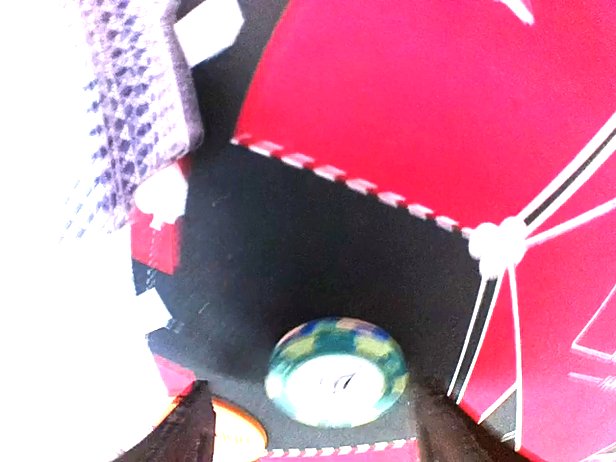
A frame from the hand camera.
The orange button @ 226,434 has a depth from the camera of 11.3 cm.
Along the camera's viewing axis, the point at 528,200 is 6.9 cm out.
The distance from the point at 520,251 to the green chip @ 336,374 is 5.9 cm.
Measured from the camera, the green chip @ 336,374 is 8.3 cm away.
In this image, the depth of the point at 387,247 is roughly 7.7 cm.
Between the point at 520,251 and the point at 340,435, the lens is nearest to the point at 520,251.
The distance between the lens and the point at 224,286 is 8.6 cm.
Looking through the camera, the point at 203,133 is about 7.0 cm away.
